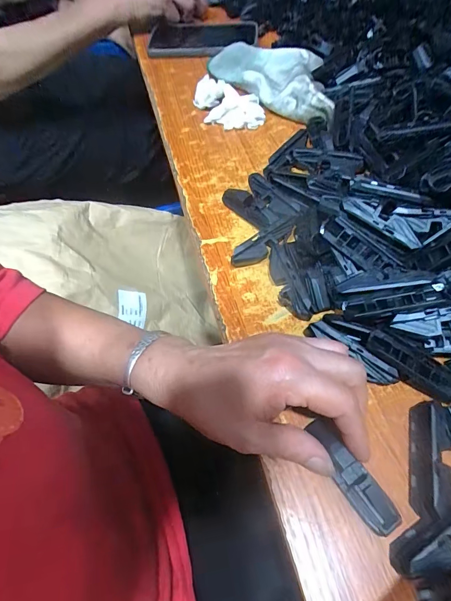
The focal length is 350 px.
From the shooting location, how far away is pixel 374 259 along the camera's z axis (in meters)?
0.282

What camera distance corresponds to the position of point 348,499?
8.76 inches

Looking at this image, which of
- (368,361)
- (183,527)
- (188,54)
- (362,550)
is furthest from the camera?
(188,54)

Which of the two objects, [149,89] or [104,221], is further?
[104,221]

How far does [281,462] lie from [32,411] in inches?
6.88

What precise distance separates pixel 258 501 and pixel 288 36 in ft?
2.167

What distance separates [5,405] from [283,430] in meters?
0.176

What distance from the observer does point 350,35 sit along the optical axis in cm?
48.2

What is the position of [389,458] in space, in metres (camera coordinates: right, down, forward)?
(0.114, 0.109, 0.240)

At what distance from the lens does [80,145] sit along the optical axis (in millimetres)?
668

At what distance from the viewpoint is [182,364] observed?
0.232 metres

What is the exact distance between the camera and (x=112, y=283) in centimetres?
67.5

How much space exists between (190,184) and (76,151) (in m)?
0.421

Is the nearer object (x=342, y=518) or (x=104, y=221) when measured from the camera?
(x=342, y=518)

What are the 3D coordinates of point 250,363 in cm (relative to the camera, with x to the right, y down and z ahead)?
(1.5, 3.8, 21.1)

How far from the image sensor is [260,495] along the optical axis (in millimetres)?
389

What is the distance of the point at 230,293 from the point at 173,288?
1.591ft

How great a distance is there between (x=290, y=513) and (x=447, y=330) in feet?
0.574

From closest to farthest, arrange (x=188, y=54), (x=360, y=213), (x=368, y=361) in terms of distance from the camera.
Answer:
(x=368, y=361) → (x=360, y=213) → (x=188, y=54)

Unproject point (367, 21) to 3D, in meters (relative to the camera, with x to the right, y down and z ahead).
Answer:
(0.194, -0.380, 0.471)

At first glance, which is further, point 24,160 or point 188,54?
point 24,160

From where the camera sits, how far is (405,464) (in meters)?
0.239

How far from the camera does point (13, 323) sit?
0.287m
